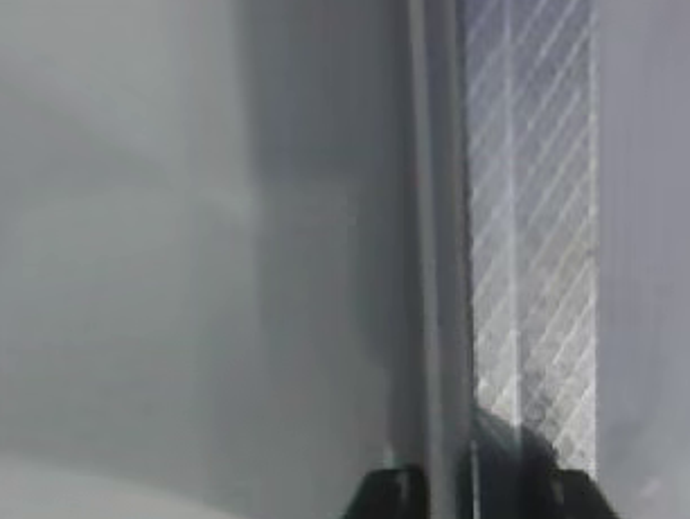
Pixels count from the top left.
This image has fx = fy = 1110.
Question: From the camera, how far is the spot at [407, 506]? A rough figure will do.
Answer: 0.11 metres

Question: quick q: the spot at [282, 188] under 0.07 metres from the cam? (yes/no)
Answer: no

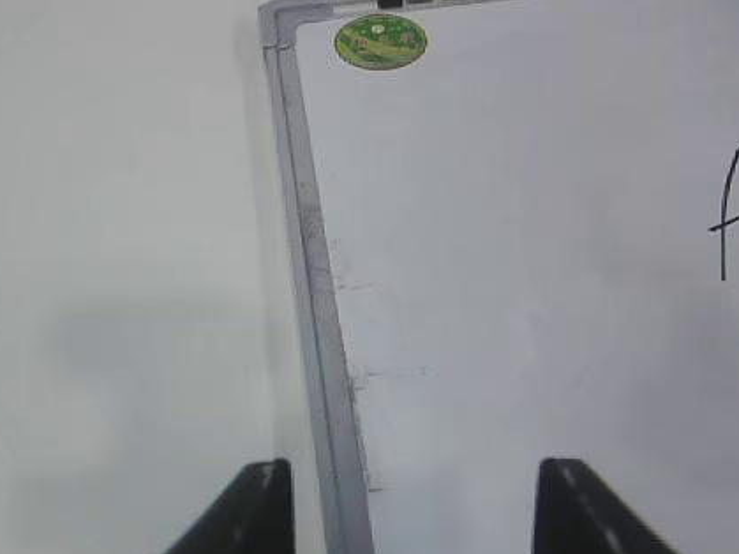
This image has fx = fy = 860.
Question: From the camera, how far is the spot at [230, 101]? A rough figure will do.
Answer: 0.49 metres

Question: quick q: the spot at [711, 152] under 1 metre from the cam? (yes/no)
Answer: yes

